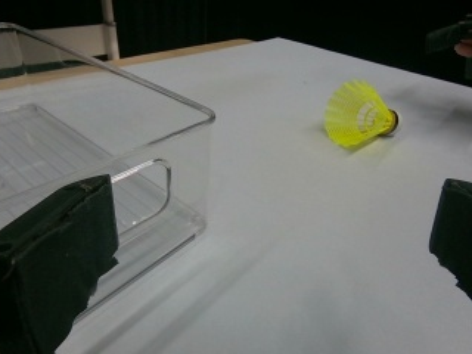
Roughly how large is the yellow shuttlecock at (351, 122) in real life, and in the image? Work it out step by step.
Actual size ≈ 6.2 cm
Edge pixels: (333, 139), (380, 97)
Apparent size = √((380 - 333)² + (139 - 97)²) = 63 px
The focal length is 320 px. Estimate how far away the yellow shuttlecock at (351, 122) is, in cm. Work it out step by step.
Depth = focal length · actual size / apparent size = 320 · 6.2 / 63 = 31.5 cm
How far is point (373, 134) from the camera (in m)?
0.32
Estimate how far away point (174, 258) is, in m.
0.19
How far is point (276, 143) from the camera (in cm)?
31.1
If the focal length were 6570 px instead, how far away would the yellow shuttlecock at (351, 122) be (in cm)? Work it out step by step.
Depth = focal length · actual size / apparent size = 6570 · 6.2 / 63 = 646.6 cm
